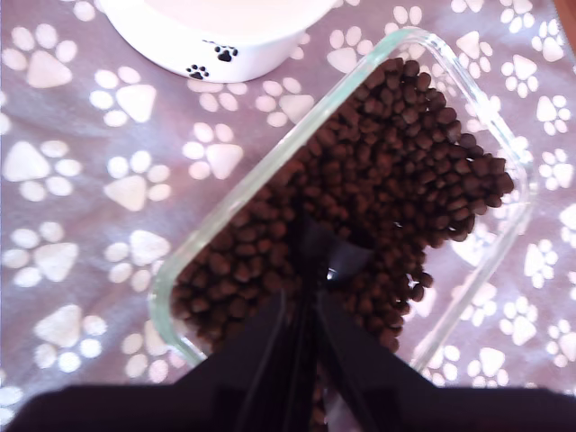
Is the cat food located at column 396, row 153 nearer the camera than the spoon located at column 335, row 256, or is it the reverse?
the spoon
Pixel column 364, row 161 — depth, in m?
0.199 metres
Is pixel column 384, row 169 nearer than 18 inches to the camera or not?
yes
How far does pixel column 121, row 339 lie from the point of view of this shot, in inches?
8.2 inches
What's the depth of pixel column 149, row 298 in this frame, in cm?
21.2 centimetres
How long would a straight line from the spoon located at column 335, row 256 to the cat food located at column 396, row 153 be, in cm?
7.0 centimetres
